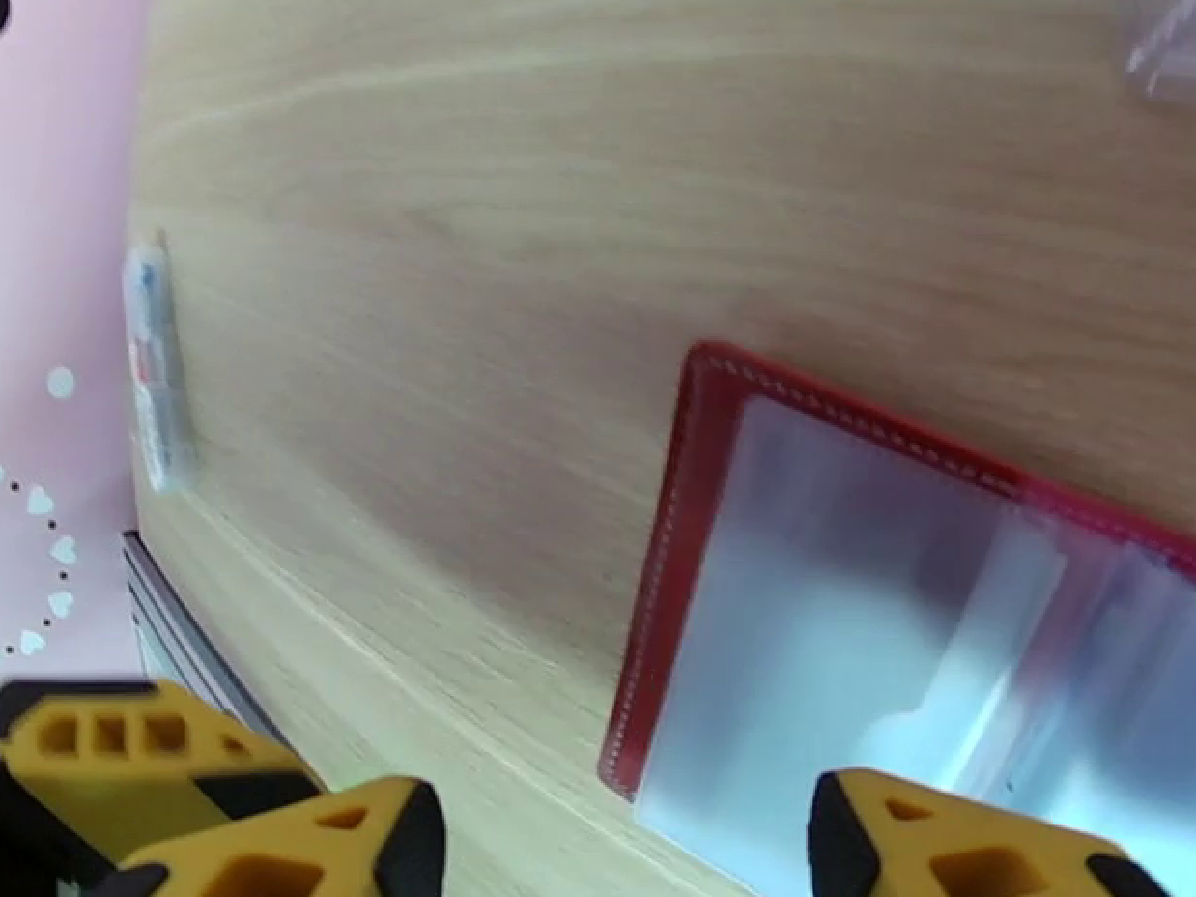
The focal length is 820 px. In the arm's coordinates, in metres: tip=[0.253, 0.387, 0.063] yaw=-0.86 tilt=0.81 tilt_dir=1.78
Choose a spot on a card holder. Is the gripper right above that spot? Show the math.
Card holder: pixel (866, 592)
Where the gripper would land: (831, 679)
Gap right in the image ~ 0.005 m
Gap up in the image ~ 0.017 m
Image right, in the arm's axes = (cos(yaw), sin(yaw)) = (cos(-0.86), sin(-0.86)) = (0.652, -0.758)
Image up, in the arm's axes = (-sin(yaw), cos(yaw)) = (0.758, 0.652)
Move = gap right * image right + gap up * image up = 0.005 * (0.652, -0.758) + 0.017 * (0.758, 0.652) = (0.016, 0.007) m
Target = tip + move = (0.253, 0.387) + (0.016, 0.007) = (0.269, 0.394) m
Length of the move = sqrt(0.016**2 + 0.007**2) = 0.017 m
Lined up (within 0.02 m)? 0.017 < 0.02, so yes
